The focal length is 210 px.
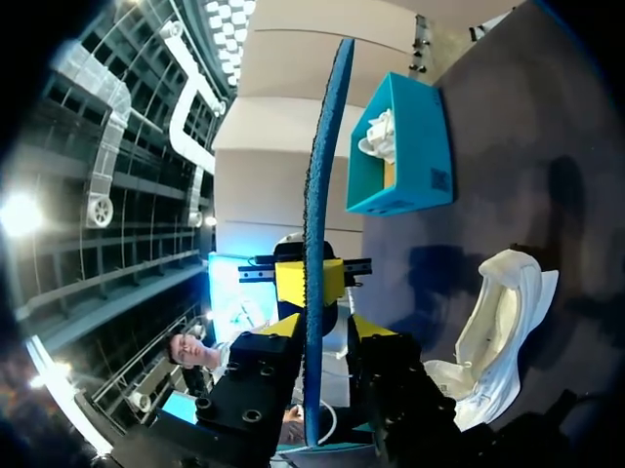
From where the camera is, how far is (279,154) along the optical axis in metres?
1.54

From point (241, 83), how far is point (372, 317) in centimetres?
228.1

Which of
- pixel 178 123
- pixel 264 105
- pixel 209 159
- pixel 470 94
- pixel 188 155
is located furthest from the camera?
pixel 209 159

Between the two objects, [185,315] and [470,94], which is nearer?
[470,94]

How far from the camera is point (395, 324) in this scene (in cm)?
55.5

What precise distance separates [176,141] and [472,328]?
567.8 cm

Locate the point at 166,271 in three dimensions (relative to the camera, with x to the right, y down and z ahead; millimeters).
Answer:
(-5021, 995, 4992)

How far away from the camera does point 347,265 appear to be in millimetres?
202

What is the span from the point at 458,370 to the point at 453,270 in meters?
0.22

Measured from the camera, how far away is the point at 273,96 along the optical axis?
1.67 meters

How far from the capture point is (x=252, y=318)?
171.4 cm

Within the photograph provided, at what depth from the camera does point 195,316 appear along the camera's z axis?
19.574ft

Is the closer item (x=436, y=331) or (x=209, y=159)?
(x=436, y=331)

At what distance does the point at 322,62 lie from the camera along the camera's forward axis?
57.59 inches

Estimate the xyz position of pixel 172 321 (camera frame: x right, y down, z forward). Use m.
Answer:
(-4.858, 2.573, 4.782)

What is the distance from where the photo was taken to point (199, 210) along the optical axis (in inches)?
235.96

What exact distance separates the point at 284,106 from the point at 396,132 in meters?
1.80

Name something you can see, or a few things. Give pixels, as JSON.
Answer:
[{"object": "insole", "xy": [321, 195]}]
